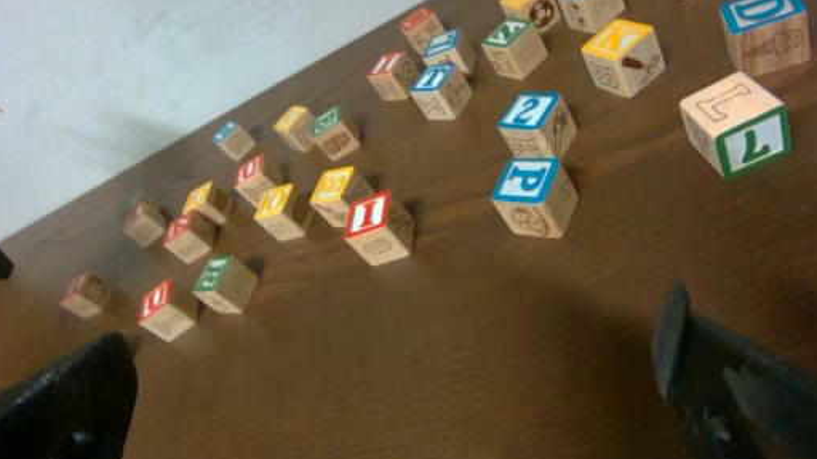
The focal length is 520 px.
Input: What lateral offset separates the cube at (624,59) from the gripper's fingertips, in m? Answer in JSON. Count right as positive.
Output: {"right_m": 0.133}
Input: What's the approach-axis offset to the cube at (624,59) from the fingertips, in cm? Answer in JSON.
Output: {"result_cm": 22.3}
